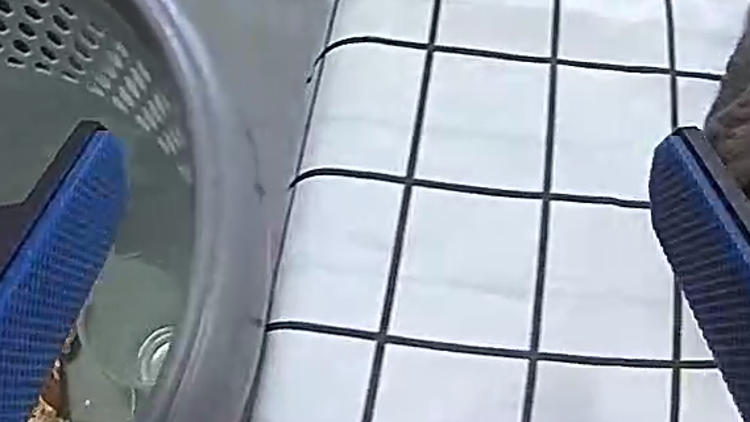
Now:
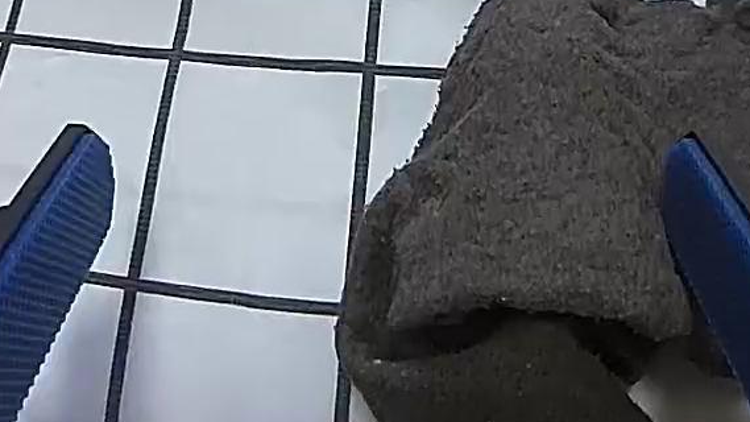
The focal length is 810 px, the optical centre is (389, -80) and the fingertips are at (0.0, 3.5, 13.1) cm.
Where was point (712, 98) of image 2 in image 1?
out of view
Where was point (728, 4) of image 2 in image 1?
out of view
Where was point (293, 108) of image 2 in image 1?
[633, 95]
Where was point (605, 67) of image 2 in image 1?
out of view
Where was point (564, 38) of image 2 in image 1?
out of view
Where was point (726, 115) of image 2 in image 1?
out of view
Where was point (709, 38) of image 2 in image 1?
out of view
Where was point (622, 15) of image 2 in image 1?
out of view
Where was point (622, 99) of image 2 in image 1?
out of view
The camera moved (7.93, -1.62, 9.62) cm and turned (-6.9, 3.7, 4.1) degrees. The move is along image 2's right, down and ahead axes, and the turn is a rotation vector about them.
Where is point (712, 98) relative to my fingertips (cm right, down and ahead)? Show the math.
Match in image 1: out of view, so can't triangulate
Estimated depth ~ 12.9 cm
Right of the camera ~ 5.5 cm
Down from the camera ~ 3.0 cm
Offset = (right, down, depth) - fingertips = (5.5, 3.0, 12.9) - (0.0, 3.5, 13.1) = (5.5, -0.5, -0.2) cm
Between the fingers? no
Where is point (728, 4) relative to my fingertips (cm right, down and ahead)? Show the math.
Match in image 1: out of view, so can't triangulate
Estimated depth ~ 15.2 cm
Right of the camera ~ 6.8 cm
Down from the camera ~ 1.7 cm
Offset = (right, down, depth) - fingertips = (6.8, 1.7, 15.2) - (0.0, 3.5, 13.1) = (6.8, -1.8, 2.1) cm
Between the fingers? no
